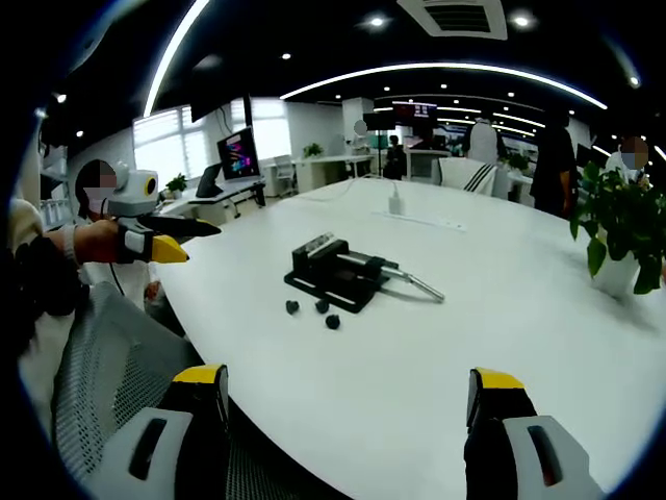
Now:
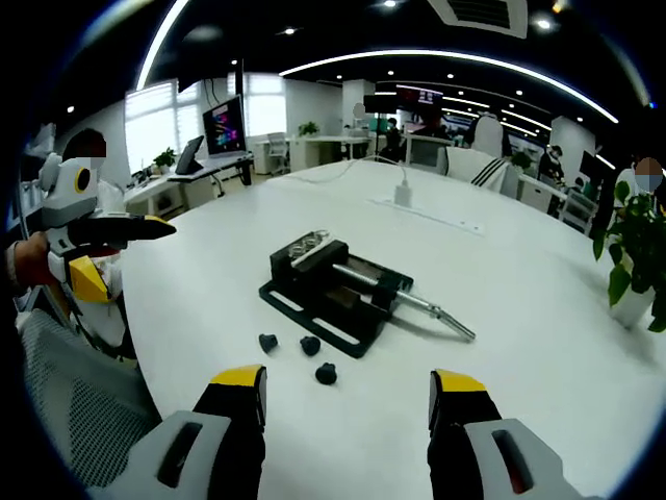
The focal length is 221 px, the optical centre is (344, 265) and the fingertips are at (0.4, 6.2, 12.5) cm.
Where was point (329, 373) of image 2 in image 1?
[334, 318]
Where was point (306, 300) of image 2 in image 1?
[318, 280]
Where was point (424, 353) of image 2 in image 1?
[405, 311]
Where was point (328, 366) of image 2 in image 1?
[333, 315]
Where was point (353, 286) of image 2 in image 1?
[352, 269]
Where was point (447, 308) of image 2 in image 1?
[421, 278]
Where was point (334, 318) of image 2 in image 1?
[339, 290]
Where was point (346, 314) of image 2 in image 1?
[346, 286]
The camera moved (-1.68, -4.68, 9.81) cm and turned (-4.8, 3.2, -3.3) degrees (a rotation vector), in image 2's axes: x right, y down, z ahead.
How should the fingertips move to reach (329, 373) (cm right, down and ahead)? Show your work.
In image 1: (334, 318)
Lens distortion: too large to triangulate
Estimated depth: about 16.7 cm
Right of the camera: about -1.3 cm
Down from the camera: about 8.9 cm
Offset = (right, down, depth) - fingertips = (-1.3, 8.9, 16.7) - (0.4, 6.2, 12.5) = (-1.7, 2.7, 4.2) cm
Between the fingers? no
